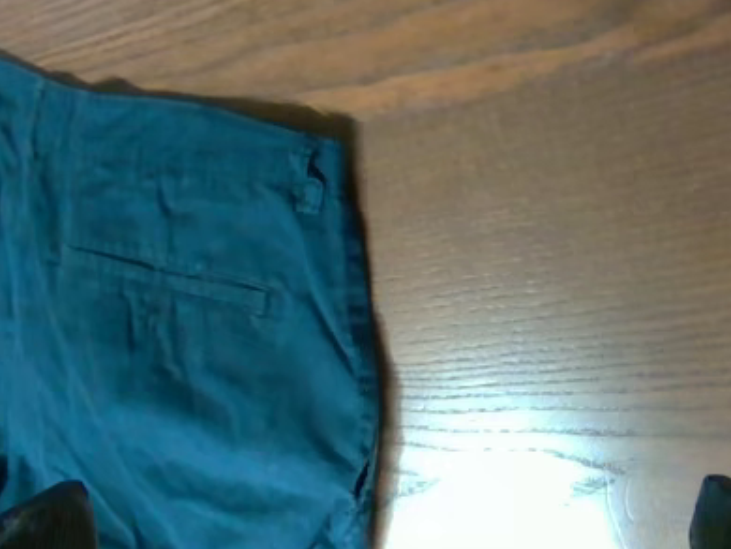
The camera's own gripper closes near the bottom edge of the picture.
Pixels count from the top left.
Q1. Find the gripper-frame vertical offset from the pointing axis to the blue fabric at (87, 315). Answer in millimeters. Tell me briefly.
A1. Shift 88 millimetres down.

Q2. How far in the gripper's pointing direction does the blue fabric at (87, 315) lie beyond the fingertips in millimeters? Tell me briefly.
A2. 262 millimetres.

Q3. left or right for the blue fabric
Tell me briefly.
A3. Left, no doubt.

